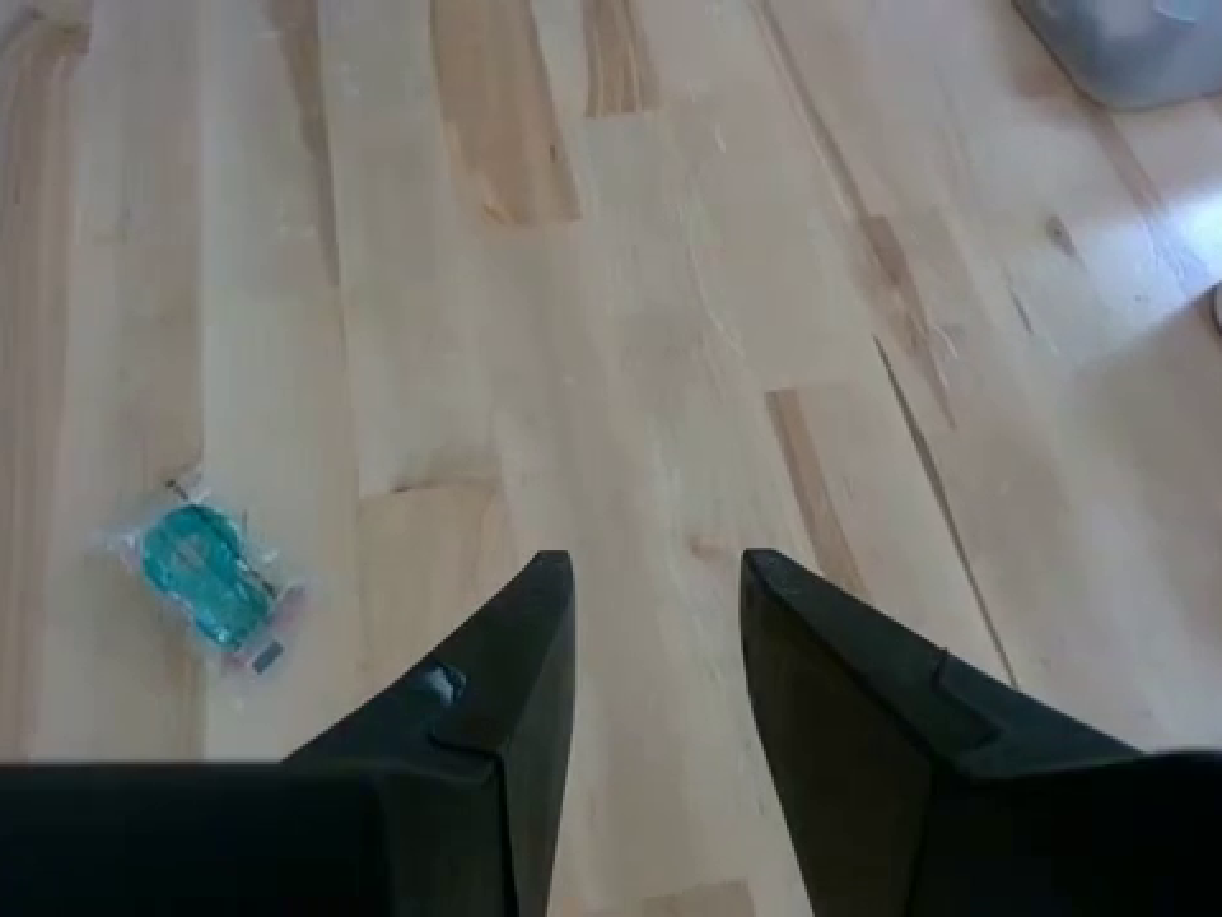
the teal candy at column 192, row 551 length estimate (centimetres): 4.2
